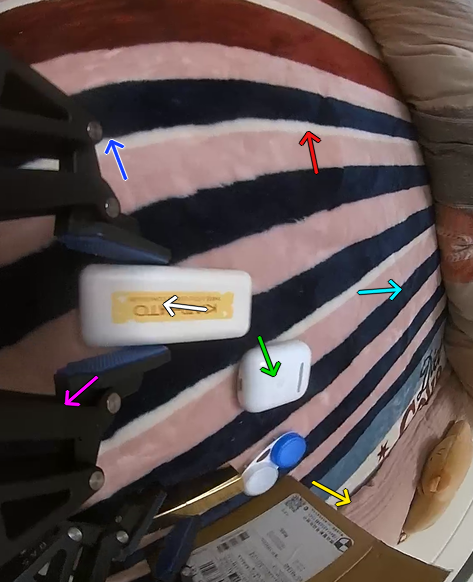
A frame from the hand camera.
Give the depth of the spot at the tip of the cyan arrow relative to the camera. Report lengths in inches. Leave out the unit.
10.6
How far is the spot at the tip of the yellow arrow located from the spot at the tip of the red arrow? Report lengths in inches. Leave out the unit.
17.4
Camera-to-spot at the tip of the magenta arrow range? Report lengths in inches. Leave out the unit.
2.2
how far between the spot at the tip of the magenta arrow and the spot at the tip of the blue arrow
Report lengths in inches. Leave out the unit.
4.4
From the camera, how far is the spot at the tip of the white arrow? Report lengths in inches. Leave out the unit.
4.4
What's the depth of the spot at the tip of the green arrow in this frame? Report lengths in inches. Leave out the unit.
5.9
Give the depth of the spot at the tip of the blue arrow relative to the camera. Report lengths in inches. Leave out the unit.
4.0
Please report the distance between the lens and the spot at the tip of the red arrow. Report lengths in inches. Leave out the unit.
6.6
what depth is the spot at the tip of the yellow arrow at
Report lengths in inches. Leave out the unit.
10.5
